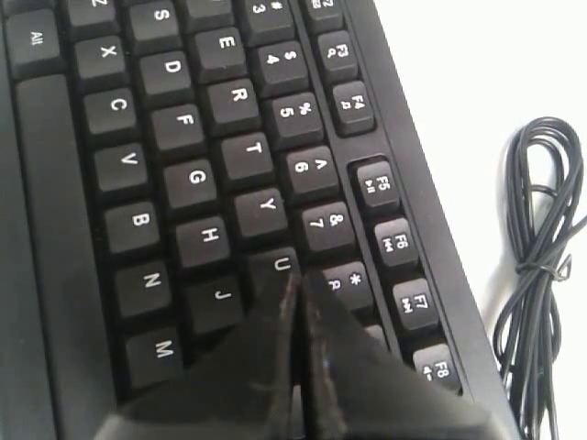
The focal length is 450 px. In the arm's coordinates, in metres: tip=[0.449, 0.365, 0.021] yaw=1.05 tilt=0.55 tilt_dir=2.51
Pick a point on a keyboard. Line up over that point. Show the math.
Keyboard: at (198, 148)
Spot straight below the gripper: (294, 325)
Gap right in the picture ≈ -0.031 m
Gap up in the picture ≈ 0.054 m
Picture right, in the arm's axes = (cos(yaw), sin(yaw)) = (cos(1.05), sin(1.05)) = (0.498, 0.867)
Picture up, in the arm's axes = (-sin(yaw), cos(yaw)) = (-0.867, 0.498)
Move = gap right × picture right + gap up × picture up = -0.031 × (0.498, 0.867) + 0.054 × (-0.867, 0.498) = (-0.062, 0.000) m
Goal = tip + move = (0.449, 0.365) + (-0.062, 0.000) = (0.387, 0.365) m
Length of the move = √((-0.062)² + 0.000²) = 0.062 m
Lined up to begin with (within 0.02 m)? 0.062 ≥ 0.02, so no
